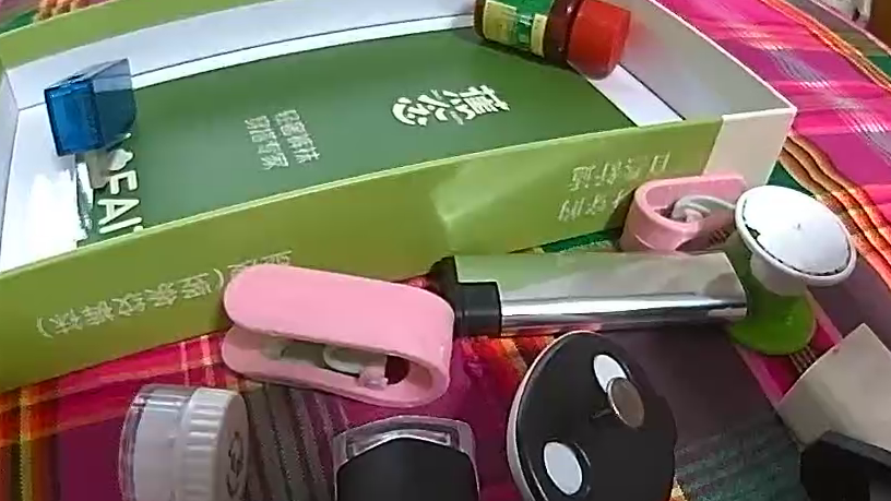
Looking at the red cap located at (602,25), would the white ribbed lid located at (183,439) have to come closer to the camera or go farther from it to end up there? Farther.
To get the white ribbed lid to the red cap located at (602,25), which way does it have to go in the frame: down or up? Up.
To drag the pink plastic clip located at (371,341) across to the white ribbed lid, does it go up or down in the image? Down.
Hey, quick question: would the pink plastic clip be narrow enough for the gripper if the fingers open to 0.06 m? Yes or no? Yes.
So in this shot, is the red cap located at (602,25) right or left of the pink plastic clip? Right.
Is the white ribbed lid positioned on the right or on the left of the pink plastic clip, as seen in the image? Left.
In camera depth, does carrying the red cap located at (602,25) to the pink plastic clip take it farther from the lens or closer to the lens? Closer.
